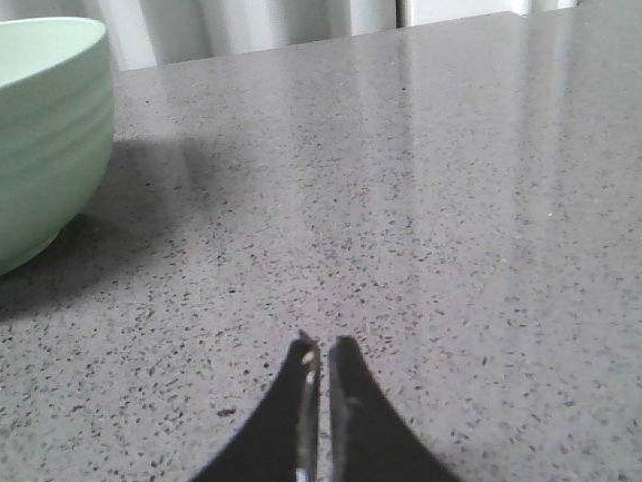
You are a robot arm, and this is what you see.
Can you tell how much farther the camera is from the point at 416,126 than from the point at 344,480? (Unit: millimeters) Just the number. 300
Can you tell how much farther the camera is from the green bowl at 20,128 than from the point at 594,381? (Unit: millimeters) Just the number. 33
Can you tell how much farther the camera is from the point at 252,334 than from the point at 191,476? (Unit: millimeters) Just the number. 49
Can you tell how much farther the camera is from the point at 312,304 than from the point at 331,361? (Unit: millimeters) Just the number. 123
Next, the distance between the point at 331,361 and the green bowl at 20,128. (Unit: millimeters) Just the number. 173
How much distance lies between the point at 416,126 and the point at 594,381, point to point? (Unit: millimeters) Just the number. 227
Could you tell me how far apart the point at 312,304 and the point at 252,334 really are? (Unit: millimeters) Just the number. 28
